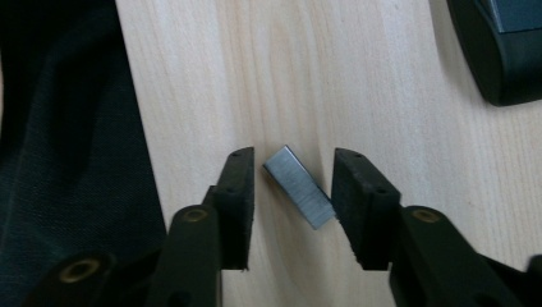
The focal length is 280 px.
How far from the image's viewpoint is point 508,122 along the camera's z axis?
0.378ft

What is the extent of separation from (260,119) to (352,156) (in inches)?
1.81

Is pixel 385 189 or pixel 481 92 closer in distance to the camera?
pixel 385 189

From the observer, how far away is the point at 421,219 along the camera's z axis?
0.212 feet

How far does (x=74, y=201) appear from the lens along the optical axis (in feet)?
0.478

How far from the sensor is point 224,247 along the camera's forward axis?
7.0cm

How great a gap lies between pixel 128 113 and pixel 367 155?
135 mm

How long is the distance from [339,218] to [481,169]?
7.4 cm

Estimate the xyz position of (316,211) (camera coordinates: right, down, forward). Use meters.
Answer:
(0.018, 0.023, 0.110)

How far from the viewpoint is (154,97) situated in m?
0.119

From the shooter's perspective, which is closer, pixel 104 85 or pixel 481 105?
pixel 481 105

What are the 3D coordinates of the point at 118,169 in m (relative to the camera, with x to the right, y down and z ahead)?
(-0.086, 0.009, 0.156)

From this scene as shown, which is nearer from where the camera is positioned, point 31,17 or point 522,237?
point 522,237

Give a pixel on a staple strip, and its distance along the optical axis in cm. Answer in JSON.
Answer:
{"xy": [298, 187], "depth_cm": 11.0}

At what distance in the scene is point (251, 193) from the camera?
0.086 metres

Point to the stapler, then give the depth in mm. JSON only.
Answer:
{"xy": [501, 49], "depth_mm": 99}

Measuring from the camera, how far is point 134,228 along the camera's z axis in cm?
15.1

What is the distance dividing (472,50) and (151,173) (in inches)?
6.42

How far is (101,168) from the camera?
0.509ft
